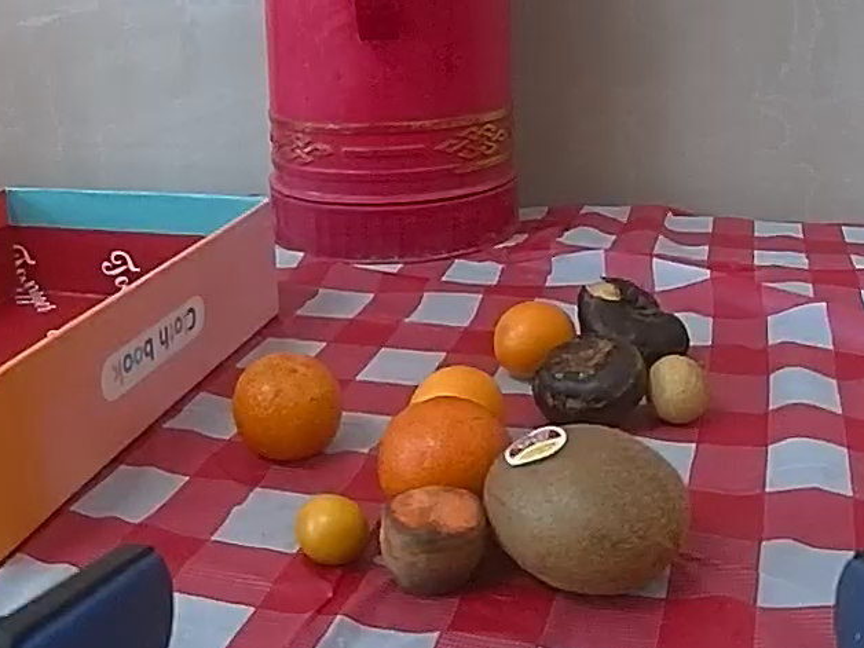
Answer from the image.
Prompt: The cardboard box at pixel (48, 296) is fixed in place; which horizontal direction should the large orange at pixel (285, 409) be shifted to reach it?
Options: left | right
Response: left

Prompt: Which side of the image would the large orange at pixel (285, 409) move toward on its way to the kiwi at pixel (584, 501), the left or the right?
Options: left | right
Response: right

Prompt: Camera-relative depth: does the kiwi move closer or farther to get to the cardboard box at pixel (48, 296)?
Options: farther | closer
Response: farther

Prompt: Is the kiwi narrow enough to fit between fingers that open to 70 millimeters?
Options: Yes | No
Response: Yes

